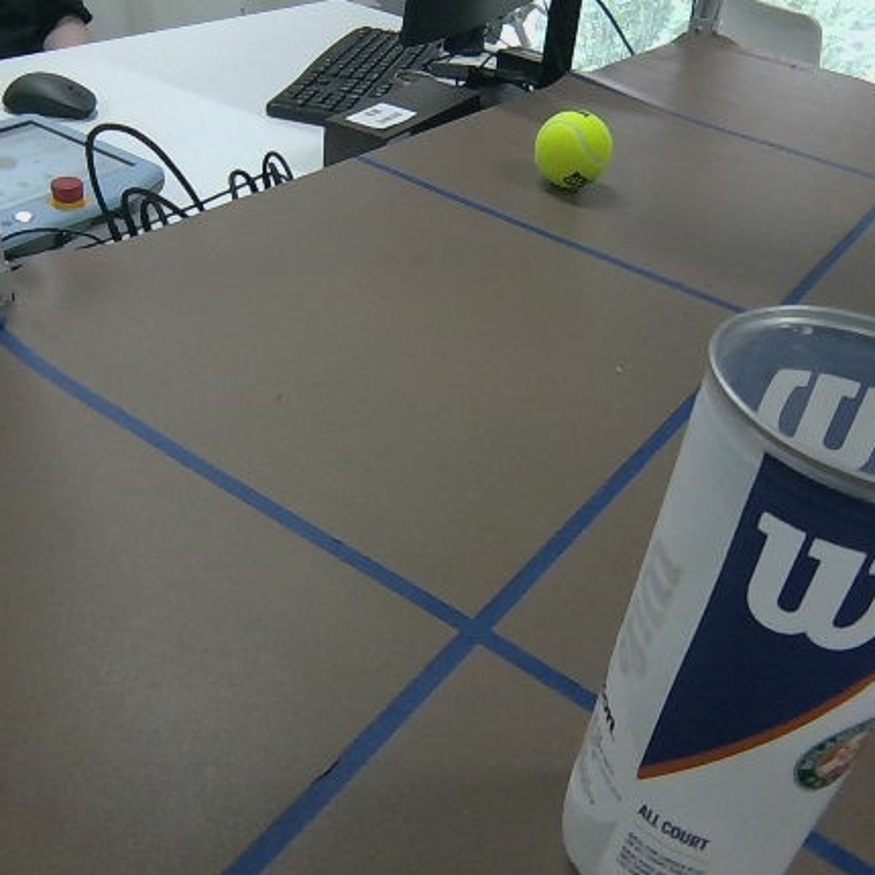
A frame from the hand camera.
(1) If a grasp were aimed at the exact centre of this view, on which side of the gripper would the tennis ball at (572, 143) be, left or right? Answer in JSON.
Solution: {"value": "right"}
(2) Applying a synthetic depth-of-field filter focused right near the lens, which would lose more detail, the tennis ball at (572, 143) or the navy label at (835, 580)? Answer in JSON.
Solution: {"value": "the tennis ball"}
